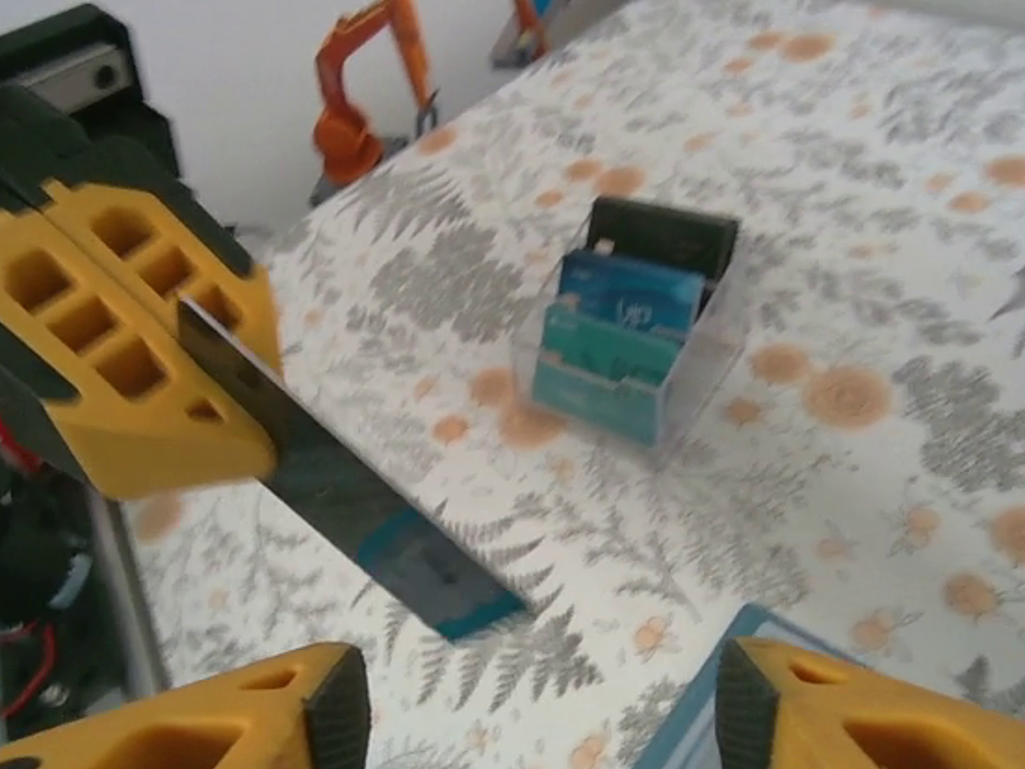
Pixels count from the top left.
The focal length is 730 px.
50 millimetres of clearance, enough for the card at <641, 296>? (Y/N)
Y

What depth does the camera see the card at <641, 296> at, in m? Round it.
Around 0.40 metres

